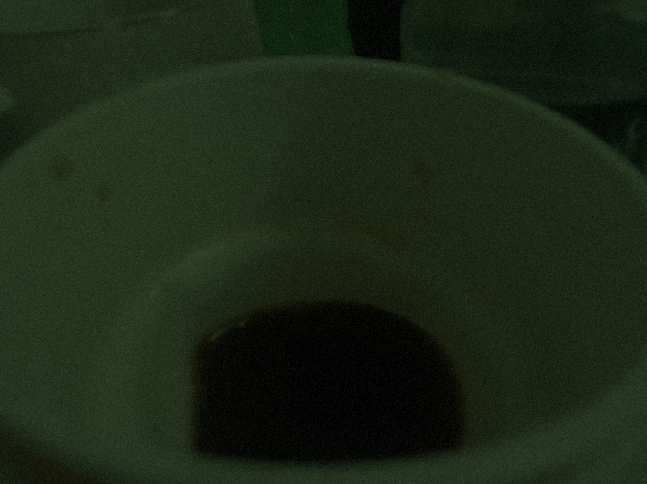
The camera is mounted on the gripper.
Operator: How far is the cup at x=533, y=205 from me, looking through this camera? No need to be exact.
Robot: 4 in
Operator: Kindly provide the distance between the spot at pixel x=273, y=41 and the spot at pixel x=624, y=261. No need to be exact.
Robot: 8 in
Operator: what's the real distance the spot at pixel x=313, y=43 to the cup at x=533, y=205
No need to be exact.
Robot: 7 in
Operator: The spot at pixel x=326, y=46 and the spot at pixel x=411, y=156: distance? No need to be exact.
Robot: 7 in
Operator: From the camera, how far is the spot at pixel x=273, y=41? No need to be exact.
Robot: 10 in
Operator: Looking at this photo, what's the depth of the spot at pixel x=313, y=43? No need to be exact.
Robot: 10 in
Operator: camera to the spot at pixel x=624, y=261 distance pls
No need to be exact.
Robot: 3 in
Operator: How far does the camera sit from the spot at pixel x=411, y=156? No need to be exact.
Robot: 4 in
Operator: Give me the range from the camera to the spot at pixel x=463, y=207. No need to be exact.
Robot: 4 in
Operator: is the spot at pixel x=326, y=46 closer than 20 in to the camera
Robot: yes
